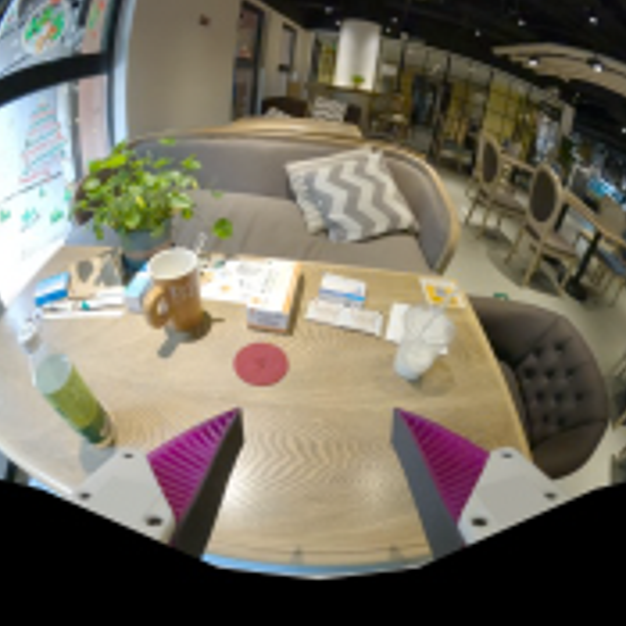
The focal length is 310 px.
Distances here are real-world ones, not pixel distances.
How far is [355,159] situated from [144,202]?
107.5 cm

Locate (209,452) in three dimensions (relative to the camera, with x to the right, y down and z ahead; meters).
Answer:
(-0.040, 0.054, 0.107)

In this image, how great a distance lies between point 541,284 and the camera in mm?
2233

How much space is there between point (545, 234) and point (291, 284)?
2260 mm

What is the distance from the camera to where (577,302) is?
211.6 centimetres

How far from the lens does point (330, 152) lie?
4.592 feet

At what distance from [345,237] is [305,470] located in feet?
3.40

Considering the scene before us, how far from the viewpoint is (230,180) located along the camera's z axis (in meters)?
1.50

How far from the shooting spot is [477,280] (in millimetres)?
2134

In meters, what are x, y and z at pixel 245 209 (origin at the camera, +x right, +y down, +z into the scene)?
(-0.323, -0.486, 1.394)

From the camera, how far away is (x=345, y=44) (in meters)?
3.51

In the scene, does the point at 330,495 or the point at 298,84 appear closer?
the point at 330,495

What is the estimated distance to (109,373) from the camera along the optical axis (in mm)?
441

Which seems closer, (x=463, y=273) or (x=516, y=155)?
(x=463, y=273)

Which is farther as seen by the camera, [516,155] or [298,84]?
[298,84]

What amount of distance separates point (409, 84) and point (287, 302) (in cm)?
623.3

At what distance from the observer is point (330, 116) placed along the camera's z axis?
3.38m

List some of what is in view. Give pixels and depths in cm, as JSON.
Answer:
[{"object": "white cup", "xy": [420, 338], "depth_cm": 44.6}, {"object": "round wooden table", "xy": [295, 434], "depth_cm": 42.0}, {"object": "red round coaster", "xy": [262, 363], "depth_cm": 50.8}, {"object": "striped cushion", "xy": [355, 194], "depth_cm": 125.5}, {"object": "green bottle", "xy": [73, 395], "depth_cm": 27.4}, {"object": "potted green plant", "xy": [141, 194], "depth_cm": 51.7}]
